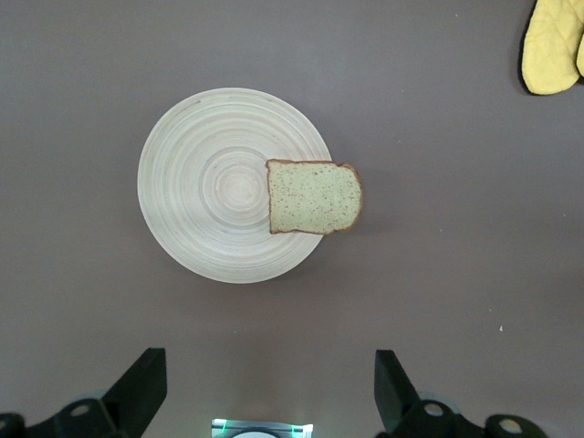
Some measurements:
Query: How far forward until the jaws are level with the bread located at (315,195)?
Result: 36.5 cm
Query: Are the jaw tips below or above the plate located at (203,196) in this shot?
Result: below
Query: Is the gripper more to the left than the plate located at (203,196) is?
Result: nope
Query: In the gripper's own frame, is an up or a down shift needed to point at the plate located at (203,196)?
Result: up
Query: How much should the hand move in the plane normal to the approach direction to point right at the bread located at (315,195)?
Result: right by 4.0 cm / up by 7.1 cm
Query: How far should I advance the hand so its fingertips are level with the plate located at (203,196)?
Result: 40.1 cm
